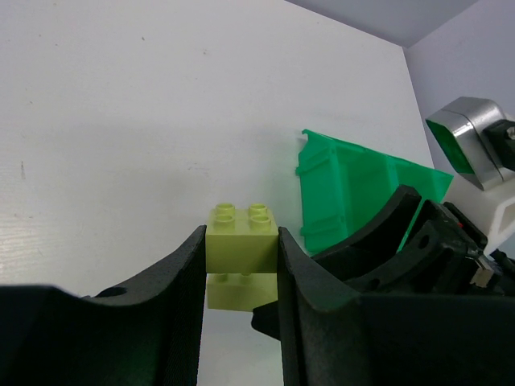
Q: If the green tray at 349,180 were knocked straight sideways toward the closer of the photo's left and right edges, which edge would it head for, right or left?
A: right
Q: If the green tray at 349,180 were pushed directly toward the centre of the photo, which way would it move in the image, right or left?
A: left
